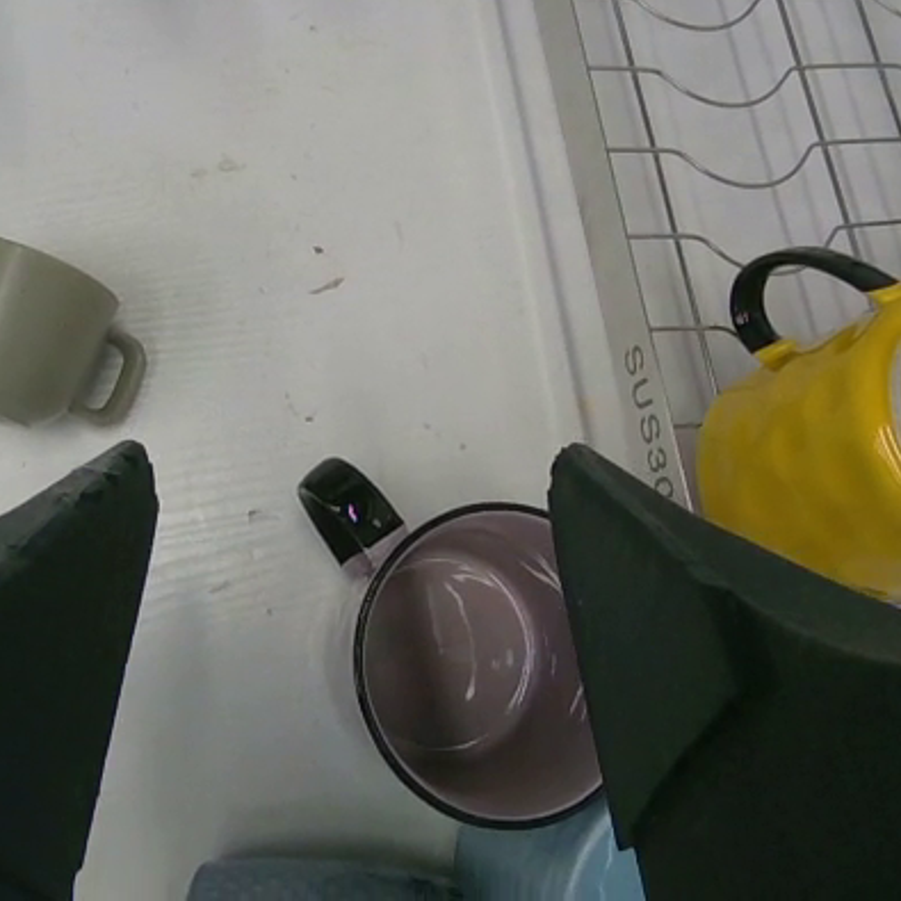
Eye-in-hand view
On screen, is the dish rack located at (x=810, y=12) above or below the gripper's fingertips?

The dish rack located at (x=810, y=12) appears above the gripper's fingertips in the picture.

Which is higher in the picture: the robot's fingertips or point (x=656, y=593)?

In the picture, the robot's fingertips appear higher than point (x=656, y=593).

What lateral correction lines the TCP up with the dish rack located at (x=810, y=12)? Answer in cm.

Approximately 23.3 centimetres right.

